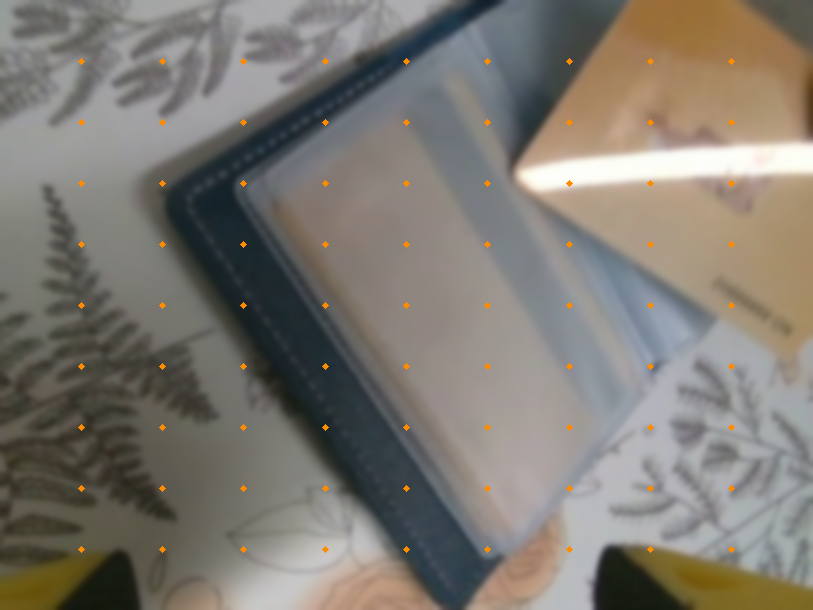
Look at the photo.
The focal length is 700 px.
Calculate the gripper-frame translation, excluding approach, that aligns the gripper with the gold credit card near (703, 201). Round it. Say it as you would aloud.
Eight centimetres right, three centimetres up.
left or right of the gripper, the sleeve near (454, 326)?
Right.
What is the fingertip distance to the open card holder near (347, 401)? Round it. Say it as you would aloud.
Four centimetres.
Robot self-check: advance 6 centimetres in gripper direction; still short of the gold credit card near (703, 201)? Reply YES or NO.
YES.
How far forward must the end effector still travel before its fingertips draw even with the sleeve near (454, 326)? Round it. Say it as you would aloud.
Six centimetres.
